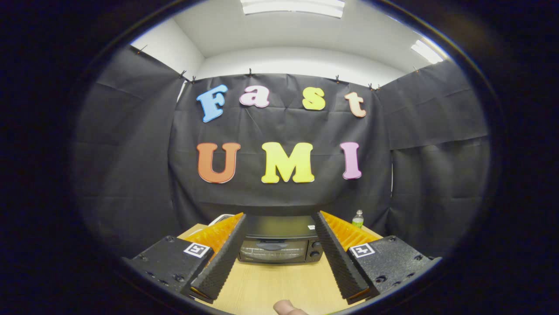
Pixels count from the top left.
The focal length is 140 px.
Input: Estimate the distance between the camera and the point at column 354, row 181. Give it in meters. Digits only.
Output: 0.940
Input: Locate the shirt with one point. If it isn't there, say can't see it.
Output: can't see it
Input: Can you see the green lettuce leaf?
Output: No.
Input: How far is the point at column 213, row 205 from me, looking through this camera, in meters? Digits only.
Output: 0.852
Input: What is the distance between the camera and the black toaster oven, in meters? Digits only. If it isn't there, say can't see it.
Output: 0.412
